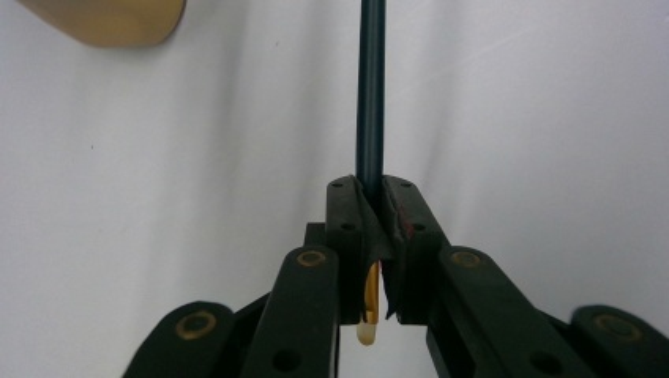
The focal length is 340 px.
Operator: the depth at the surface at (526, 254) in metres? Round it. Tell me briefly.
Robot: About 0.17 metres from the camera.
Operator: the depth at the surface at (652, 60) in metres? Round it. Tell me briefly.
Robot: About 0.15 metres from the camera.
Operator: the depth at the surface at (641, 24) in metres? Round it. Tell me briefly.
Robot: About 0.15 metres from the camera.
Operator: the depth at the surface at (453, 359) in metres? Round it. Tell me briefly.
Robot: About 0.06 metres from the camera.
Operator: the depth at the surface at (521, 122) in metres? Round it. Tell me briefly.
Robot: About 0.16 metres from the camera.
Operator: the depth at the surface at (273, 140) in metres? Round it. Tell me briefly.
Robot: About 0.17 metres from the camera.
